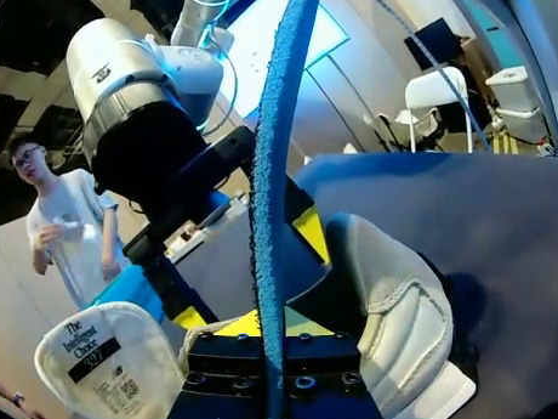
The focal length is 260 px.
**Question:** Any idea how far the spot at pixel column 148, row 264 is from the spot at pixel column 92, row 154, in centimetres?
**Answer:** 9.1 centimetres

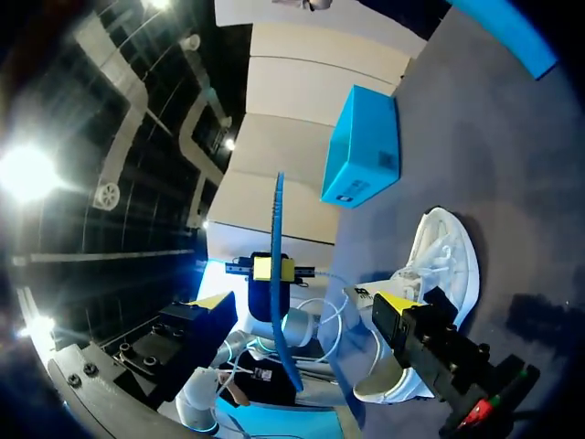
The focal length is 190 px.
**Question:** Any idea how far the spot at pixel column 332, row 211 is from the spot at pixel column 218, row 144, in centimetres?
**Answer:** 498.3 centimetres

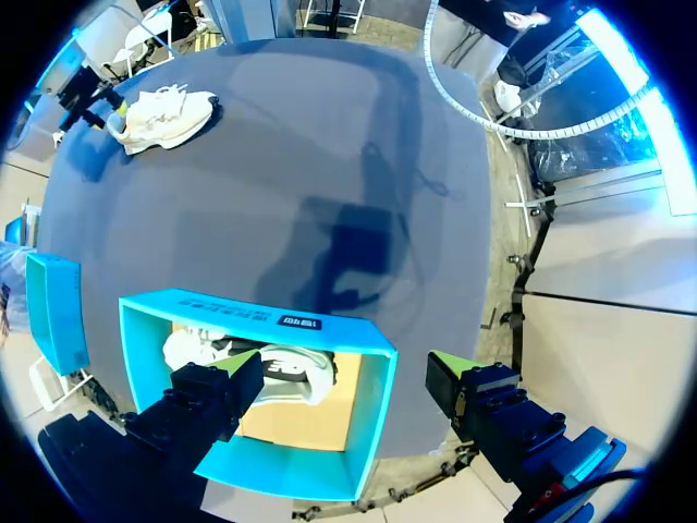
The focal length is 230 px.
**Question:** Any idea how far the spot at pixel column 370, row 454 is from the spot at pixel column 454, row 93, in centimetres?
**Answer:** 73.5 centimetres

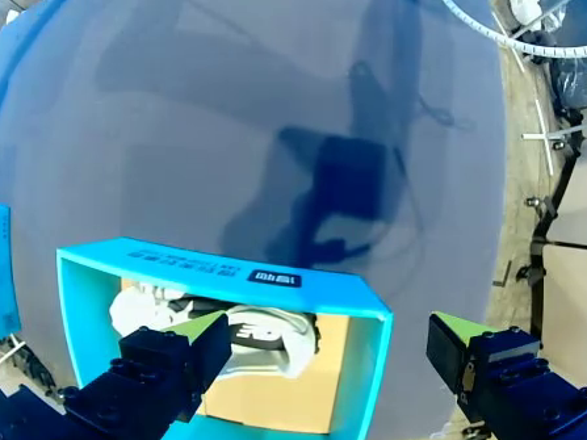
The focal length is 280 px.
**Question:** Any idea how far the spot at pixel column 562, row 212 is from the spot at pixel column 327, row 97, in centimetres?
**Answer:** 148.4 centimetres

